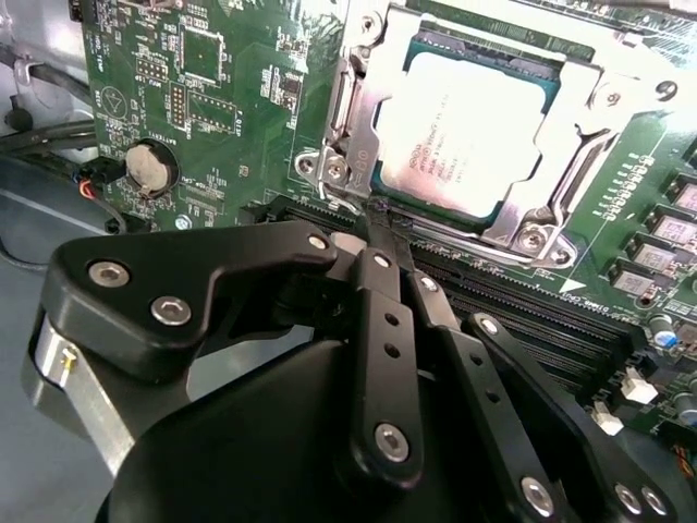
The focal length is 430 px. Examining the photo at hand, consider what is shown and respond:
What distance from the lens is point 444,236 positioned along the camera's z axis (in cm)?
15.2

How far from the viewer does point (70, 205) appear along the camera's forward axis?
0.699 ft

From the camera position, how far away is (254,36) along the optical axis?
0.140 meters

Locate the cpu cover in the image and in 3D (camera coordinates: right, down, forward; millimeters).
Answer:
(566, 108), at (60, -41, 117)

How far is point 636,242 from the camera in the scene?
0.133m

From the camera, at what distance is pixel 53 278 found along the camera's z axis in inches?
2.65

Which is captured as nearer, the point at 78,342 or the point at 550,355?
the point at 78,342

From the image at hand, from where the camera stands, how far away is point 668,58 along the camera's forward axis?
0.356 ft

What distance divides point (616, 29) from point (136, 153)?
0.167 meters

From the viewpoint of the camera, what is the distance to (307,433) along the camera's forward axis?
6.6 centimetres

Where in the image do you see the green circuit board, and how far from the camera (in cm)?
(206, 131), 16.5 cm

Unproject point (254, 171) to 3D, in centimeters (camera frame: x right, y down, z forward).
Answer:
(-3.6, -3.4, 16.7)

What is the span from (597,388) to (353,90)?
0.439ft

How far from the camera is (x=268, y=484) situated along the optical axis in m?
0.057

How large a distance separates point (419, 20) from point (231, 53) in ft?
0.215

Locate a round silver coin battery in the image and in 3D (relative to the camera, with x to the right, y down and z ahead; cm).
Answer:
(150,166), at (-8.0, -3.8, 17.5)

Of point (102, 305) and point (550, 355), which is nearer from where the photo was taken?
point (102, 305)

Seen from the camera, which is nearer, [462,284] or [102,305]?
[102,305]

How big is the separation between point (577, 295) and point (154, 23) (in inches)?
6.94

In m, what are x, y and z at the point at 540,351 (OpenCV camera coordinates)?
(0.073, 0.035, 0.163)
